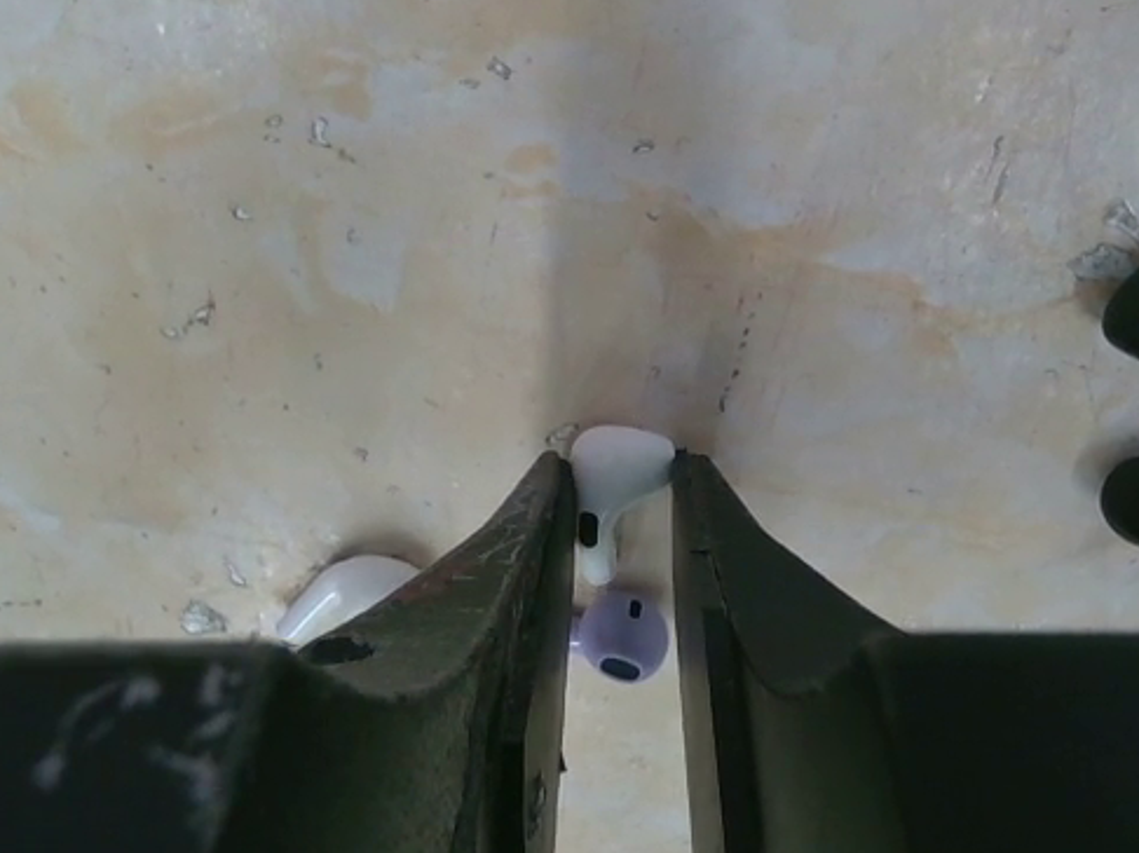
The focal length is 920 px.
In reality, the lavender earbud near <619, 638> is 1.5 centimetres wide.
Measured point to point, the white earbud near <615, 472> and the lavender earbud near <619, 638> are 3.0 centimetres apart.
